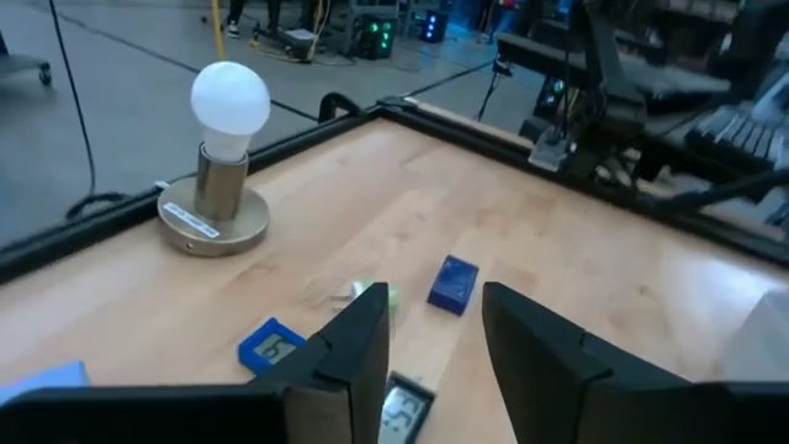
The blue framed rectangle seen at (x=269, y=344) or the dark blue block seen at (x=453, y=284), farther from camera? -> the dark blue block
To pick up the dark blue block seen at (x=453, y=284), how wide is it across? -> around 3.4 cm
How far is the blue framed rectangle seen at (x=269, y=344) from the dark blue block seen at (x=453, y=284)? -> around 17.0 cm
